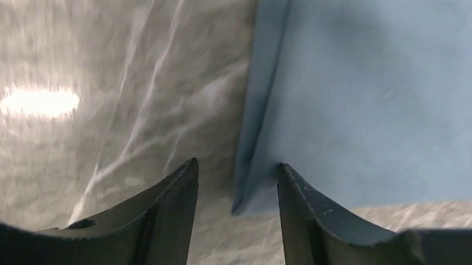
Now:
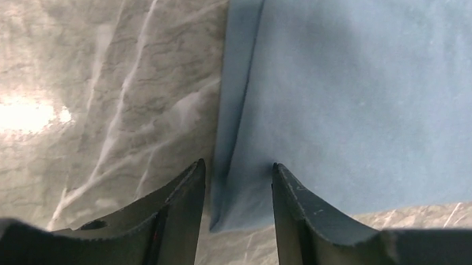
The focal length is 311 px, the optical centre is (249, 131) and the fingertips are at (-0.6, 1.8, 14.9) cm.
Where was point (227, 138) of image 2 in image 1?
[252, 125]
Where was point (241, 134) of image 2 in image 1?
[266, 120]
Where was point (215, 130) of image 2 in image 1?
[241, 115]
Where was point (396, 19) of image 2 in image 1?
[428, 8]
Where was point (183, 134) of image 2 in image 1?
[210, 118]
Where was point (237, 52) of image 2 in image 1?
[266, 39]
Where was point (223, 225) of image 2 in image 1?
[245, 209]
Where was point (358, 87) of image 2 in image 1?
[384, 77]
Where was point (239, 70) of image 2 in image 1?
[267, 56]
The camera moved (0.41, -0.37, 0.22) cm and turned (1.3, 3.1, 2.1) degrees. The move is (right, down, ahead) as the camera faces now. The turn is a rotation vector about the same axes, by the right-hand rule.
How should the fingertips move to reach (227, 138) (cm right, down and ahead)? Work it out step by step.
Match in image 1: (252, 125)
Lens distortion: small
Corrected for the turn = (252, 125) rotated by (-1.3, -3.1, -2.1) degrees = (235, 132)
Shift in x = 235 - 227 = 8 px, too small to triangulate
Estimated depth: about 15.1 cm
Right of the camera = (x - centre x) * depth / focal length = (227 - 249) * 15.1 / 311 = -1.1 cm
Down from the camera = (y - centre y) * depth / focal length = (138 - 131) * 15.1 / 311 = 0.3 cm
Offset = (right, down, depth) - fingertips = (-1.1, 0.3, 15.1) - (-0.6, 1.8, 14.9) = (-0.5, -1.5, 0.2) cm
Between the fingers? maybe
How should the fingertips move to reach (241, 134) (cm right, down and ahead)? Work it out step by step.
Match in image 1: (266, 120)
Lens distortion: small
Corrected for the turn = (266, 120) rotated by (-1.3, -3.1, -2.1) degrees = (249, 127)
Shift in x = 249 - 241 = 8 px, too small to triangulate
Estimated depth: about 15.0 cm
Right of the camera = (x - centre x) * depth / focal length = (241 - 249) * 15.0 / 311 = -0.4 cm
Down from the camera = (y - centre y) * depth / focal length = (134 - 131) * 15.0 / 311 = 0.1 cm
Offset = (right, down, depth) - fingertips = (-0.4, 0.1, 15.0) - (-0.6, 1.8, 14.9) = (0.2, -1.7, 0.1) cm
Between the fingers? maybe
